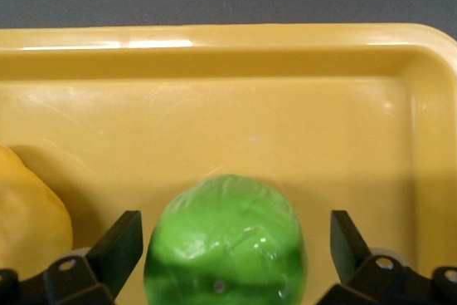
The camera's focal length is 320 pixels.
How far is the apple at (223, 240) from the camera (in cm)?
13.8
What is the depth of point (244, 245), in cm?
12.7
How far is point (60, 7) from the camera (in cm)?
19.3
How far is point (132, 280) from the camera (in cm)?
18.5
